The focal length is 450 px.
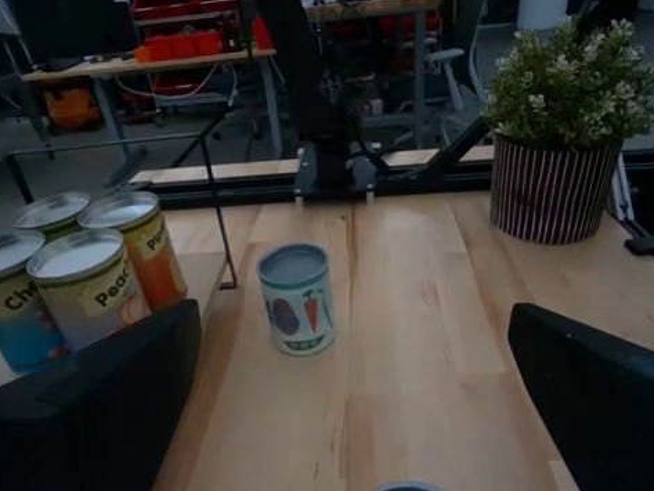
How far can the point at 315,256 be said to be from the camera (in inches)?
16.18

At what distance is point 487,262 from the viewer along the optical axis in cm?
52.4

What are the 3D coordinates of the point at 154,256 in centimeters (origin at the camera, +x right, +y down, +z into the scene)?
(-14.9, 1.0, 38.4)

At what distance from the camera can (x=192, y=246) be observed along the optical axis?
2.031ft

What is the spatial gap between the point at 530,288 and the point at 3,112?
513.8cm

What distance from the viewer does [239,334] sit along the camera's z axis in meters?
0.453

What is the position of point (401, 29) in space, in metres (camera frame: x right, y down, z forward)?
(0.527, -1.524, 3.159)

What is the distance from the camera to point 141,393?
7.7 cm

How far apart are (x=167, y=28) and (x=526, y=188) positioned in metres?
4.225

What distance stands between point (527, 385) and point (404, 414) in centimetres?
27.4

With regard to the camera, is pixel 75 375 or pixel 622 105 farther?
pixel 622 105

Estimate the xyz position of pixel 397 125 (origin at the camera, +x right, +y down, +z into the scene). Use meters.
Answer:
(0.500, -0.853, 3.181)

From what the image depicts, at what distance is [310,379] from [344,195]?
1.182 ft

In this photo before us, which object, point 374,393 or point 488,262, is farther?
point 488,262

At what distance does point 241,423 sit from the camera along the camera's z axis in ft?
1.182

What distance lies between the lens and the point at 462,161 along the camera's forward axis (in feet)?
2.357

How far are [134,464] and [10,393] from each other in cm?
2.5

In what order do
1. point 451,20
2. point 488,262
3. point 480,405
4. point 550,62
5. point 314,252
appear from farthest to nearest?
point 451,20 > point 488,262 > point 550,62 > point 314,252 > point 480,405

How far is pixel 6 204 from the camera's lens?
3.252 m

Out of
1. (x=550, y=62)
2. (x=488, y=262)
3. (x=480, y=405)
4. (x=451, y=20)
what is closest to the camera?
(x=480, y=405)

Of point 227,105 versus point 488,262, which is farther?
point 227,105

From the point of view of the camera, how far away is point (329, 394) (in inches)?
14.88

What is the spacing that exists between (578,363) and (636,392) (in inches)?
0.52
